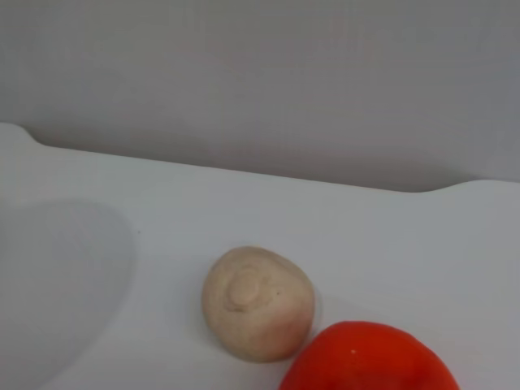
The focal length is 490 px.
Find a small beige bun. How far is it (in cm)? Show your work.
Position in the image: (257, 302)
Edge pixels: (204, 279), (310, 332)
Apparent span = √((310 - 204)² + (332 - 279)²) = 119 px
Real span ≈ 6.2 cm
Depth = focal length · real span / apparent span = 490 · 6.2 / 119 = 25.5 cm
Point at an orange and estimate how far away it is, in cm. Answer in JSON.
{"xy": [366, 357], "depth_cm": 22.1}
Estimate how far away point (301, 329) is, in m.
0.253
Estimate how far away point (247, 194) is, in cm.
35.7
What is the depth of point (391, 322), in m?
0.274
